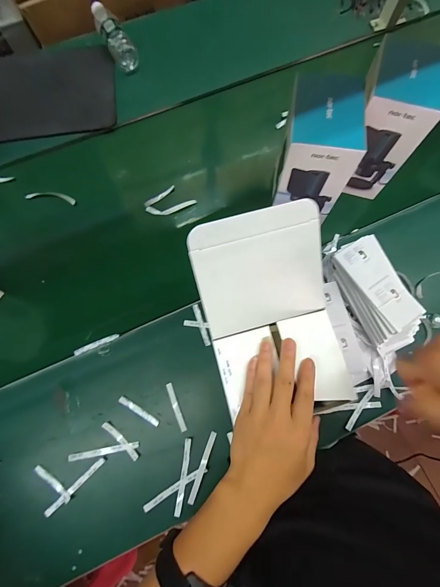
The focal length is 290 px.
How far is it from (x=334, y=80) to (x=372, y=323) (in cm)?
71.5

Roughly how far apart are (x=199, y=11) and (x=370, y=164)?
855mm

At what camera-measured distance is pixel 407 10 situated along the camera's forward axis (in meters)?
0.84

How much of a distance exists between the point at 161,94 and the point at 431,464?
5.951ft

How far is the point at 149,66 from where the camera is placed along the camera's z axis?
3.372 feet

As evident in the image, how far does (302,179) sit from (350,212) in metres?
0.27

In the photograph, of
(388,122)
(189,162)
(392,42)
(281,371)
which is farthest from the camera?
(189,162)

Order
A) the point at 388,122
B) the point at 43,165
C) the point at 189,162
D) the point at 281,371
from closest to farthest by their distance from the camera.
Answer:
the point at 281,371 < the point at 388,122 < the point at 43,165 < the point at 189,162

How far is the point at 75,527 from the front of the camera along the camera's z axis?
1.622 feet

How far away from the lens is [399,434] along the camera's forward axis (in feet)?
4.02

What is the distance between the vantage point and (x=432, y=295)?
602 mm

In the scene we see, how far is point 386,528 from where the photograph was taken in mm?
282

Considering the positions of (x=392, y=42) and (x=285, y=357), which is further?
(x=392, y=42)

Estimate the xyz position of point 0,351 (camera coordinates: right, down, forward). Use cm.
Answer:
(-49.3, 13.0, 66.5)

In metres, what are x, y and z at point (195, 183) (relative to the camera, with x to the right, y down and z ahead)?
(-0.140, -0.629, 1.694)

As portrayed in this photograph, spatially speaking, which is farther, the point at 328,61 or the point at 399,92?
the point at 328,61

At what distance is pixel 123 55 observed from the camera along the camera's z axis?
764 mm

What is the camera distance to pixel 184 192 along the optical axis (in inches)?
66.99

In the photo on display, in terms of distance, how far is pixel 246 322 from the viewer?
1.146 feet

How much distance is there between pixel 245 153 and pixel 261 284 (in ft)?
4.98

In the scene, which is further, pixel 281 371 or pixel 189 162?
pixel 189 162

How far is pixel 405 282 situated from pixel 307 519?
50.4 centimetres

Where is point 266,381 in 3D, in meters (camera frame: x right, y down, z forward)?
(0.051, 0.096, 0.318)
